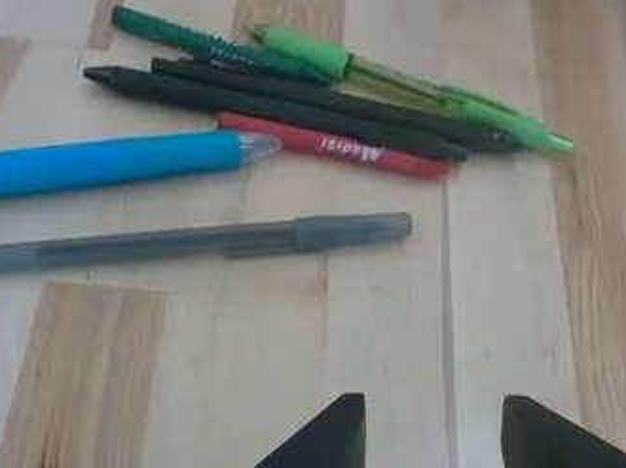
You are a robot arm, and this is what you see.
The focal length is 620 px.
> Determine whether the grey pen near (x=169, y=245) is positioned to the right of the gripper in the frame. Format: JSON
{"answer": false}
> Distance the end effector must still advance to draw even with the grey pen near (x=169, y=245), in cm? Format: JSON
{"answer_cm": 10.4}
